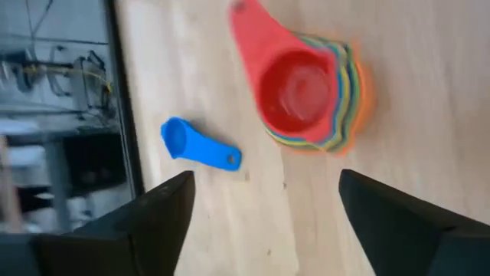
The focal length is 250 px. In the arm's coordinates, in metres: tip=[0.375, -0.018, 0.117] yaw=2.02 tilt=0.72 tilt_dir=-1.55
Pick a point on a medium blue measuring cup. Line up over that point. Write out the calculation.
Medium blue measuring cup: pixel (189, 146)
Going straight down, the gripper lands at: (352, 154)
Gap right in the image ~ -0.191 m
Gap up in the image ~ -0.003 m
Image right, in the arm's axes = (cos(yaw), sin(yaw)) = (cos(2.02), sin(2.02)) = (-0.434, 0.901)
Image up, in the arm's axes = (-sin(yaw), cos(yaw)) = (-0.901, -0.434)
Move = gap right * image right + gap up * image up = -0.191 * (-0.434, 0.901) + (-0.003) * (-0.901, -0.434) = (0.086, -0.171) m
Goal = tip + move = (0.375, -0.018) + (0.086, -0.171) = (0.461, -0.189) m
Distance to move = sqrt(0.086**2 + (-0.171)**2) = 0.191 m
Lined up already (within 0.02 m)? 0.191 >= 0.02, so no
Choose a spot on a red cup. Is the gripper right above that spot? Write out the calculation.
Red cup: pixel (292, 70)
Going straight down, the gripper lands at: (352, 154)
Gap right in the image ~ -0.027 m
Gap up in the image ~ 0.063 m
Image right, in the arm's axes = (cos(yaw), sin(yaw)) = (cos(2.02), sin(2.02)) = (-0.434, 0.901)
Image up, in the arm's axes = (-sin(yaw), cos(yaw)) = (-0.901, -0.434)
Move = gap right * image right + gap up * image up = -0.027 * (-0.434, 0.901) + 0.063 * (-0.901, -0.434) = (-0.045, -0.052) m
Goal = tip + move = (0.375, -0.018) + (-0.045, -0.052) = (0.330, -0.070) m
Distance to move = sqrt((-0.045)**2 + (-0.052)**2) = 0.069 m
Lined up (within 0.02 m)? 0.069 >= 0.02, so no
